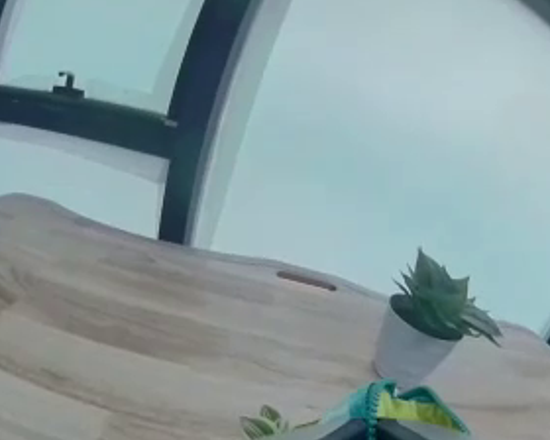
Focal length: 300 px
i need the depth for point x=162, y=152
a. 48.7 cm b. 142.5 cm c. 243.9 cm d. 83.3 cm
d

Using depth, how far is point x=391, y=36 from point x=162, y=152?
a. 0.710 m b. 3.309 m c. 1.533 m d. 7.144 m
a

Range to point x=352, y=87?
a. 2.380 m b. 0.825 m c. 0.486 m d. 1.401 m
b

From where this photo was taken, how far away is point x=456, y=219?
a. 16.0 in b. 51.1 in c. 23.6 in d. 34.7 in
d

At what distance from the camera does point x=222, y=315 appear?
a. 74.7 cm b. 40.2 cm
b

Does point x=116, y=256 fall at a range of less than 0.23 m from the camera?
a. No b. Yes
a

